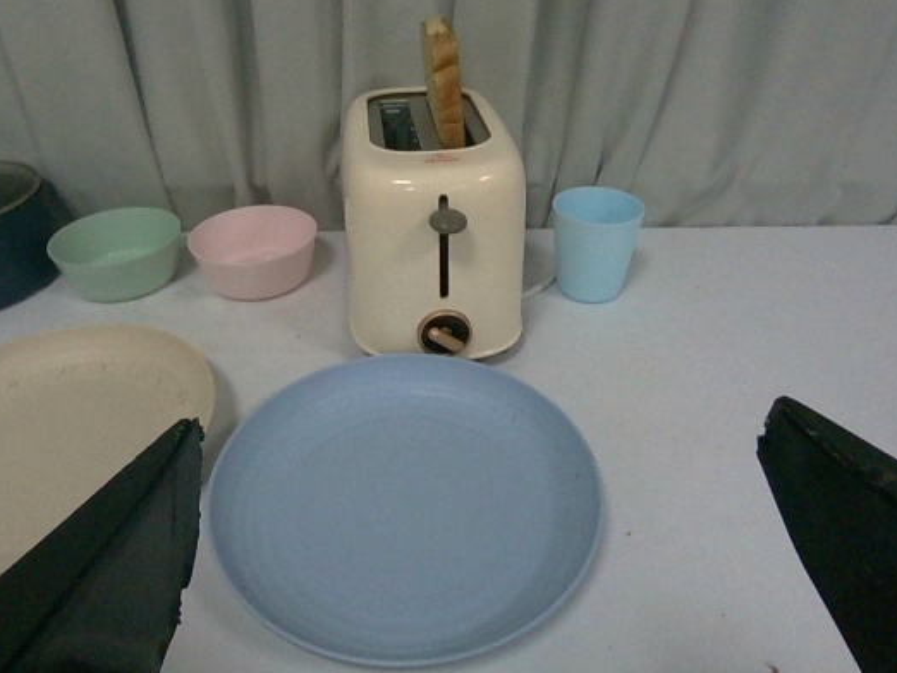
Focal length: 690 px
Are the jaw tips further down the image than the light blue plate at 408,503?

No.

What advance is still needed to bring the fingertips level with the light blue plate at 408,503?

Approximately 207 mm.

